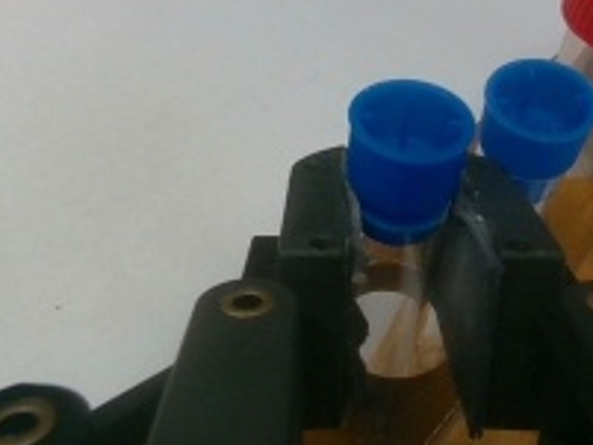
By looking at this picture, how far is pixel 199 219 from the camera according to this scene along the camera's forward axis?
9.25 inches

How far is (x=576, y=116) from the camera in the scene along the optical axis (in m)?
0.07

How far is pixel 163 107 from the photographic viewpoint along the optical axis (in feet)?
0.90

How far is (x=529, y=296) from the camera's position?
0.242ft

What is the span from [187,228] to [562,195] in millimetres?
142

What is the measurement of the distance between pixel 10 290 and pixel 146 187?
59 mm

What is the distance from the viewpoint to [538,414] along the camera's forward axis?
7.9cm

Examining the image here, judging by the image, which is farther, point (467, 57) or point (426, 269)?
point (467, 57)

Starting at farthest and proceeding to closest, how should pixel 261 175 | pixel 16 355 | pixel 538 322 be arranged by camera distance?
pixel 261 175 > pixel 16 355 > pixel 538 322

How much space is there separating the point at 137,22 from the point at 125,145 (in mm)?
91

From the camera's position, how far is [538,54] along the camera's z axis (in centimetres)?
29.6

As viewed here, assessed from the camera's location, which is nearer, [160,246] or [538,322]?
[538,322]

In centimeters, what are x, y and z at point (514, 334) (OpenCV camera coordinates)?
(2.6, 1.3, 7.6)

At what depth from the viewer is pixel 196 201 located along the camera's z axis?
0.24 m

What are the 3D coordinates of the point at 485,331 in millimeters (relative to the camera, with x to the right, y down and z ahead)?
(23, 13, 76)

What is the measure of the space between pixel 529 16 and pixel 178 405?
1.034 ft

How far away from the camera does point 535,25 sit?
1.023ft
